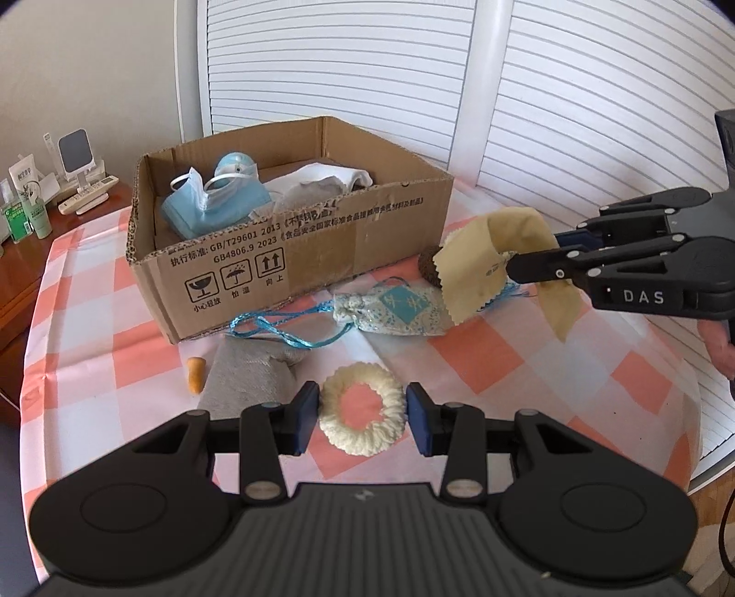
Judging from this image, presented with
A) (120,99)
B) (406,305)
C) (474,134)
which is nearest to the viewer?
(406,305)

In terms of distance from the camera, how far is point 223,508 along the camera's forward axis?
0.164 feet

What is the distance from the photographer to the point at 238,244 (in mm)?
194

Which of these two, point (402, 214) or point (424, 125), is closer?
point (402, 214)

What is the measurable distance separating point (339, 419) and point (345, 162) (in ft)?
1.162

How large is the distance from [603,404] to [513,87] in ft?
1.301

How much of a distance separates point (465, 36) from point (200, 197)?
435 millimetres

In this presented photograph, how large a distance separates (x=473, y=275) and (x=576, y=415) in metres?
0.127

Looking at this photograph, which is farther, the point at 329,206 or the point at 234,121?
the point at 234,121

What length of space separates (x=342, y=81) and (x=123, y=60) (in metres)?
0.588

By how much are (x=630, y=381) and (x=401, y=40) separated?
0.553m

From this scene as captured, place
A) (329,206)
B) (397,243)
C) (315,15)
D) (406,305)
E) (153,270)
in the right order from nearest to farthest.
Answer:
1. (153,270)
2. (329,206)
3. (406,305)
4. (397,243)
5. (315,15)

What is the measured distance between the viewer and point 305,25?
1.584ft

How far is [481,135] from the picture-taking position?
0.423 m

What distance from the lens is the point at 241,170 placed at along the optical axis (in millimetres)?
317

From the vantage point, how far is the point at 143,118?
2.190 ft

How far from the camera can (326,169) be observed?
1.167ft

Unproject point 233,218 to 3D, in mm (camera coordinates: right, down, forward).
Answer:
(-107, -73, 262)

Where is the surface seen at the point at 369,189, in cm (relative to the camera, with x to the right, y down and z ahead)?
(0.4, -7.9, 22.4)

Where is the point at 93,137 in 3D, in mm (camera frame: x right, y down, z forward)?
(-673, -423, 575)

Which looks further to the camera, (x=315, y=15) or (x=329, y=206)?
(x=315, y=15)

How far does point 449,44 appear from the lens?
1.275 feet

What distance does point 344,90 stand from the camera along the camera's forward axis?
539 mm
